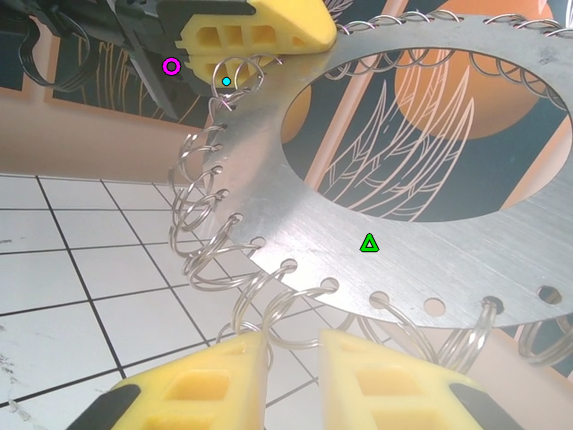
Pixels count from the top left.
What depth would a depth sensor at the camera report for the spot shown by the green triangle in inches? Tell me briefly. 3.4 inches from the camera.
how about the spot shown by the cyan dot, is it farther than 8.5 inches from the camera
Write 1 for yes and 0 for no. 0
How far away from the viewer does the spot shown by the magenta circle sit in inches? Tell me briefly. Close to 6.6 inches.
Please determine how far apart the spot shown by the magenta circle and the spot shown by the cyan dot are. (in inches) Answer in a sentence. I'd say 1.1 inches.
